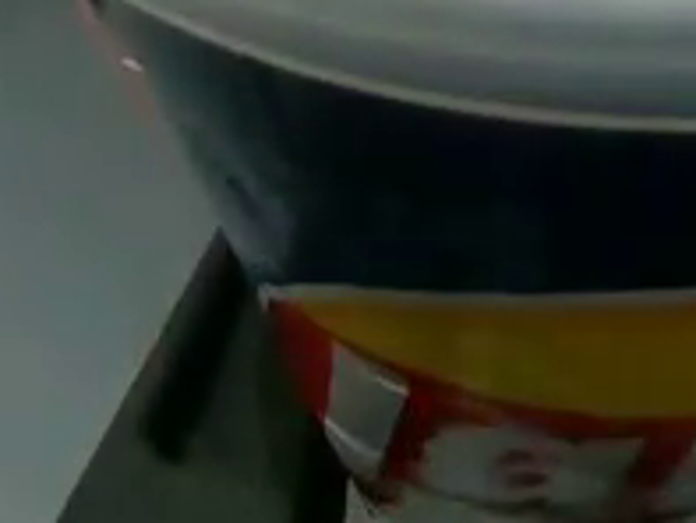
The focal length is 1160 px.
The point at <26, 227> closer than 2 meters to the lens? Yes.
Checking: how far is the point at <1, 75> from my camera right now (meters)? 1.596 meters or so.
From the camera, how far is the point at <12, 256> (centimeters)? 139.7 centimeters, roughly.
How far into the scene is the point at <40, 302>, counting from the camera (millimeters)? The camera is 1345 millimeters from the point at <40, 302>.
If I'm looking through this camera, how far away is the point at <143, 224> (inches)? Estimated at 54.7 inches.
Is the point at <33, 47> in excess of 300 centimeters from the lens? No.
